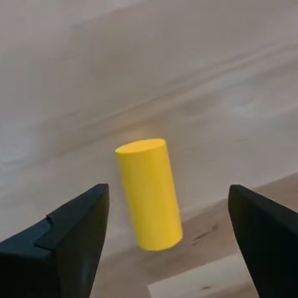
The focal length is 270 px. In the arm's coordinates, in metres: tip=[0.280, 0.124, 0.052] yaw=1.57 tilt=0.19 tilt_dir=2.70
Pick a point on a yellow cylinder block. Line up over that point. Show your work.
Yellow cylinder block: at (149, 194)
Where the gripper would land: (161, 173)
Gap right in the image ≈ -0.007 m
Gap up in the image ≈ -0.012 m
Image right, in the arm's axes = (cos(yaw), sin(yaw)) = (cos(1.57), sin(1.57)) = (0.001, 1.000)
Image up, in the arm's axes = (-sin(yaw), cos(yaw)) = (-1.000, 0.001)
Move = gap right * image right + gap up * image up = -0.007 * (0.001, 1.000) + (-0.012) * (-1.000, 0.001) = (0.012, -0.007) m
New position = tip + move = (0.280, 0.124) + (0.012, -0.007) = (0.292, 0.117) m
Length of the move = sqrt(0.012^2 + (-0.007)^2) = 0.014 m
Lined up already (within 0.02 m)? 0.014 < 0.02, so yes
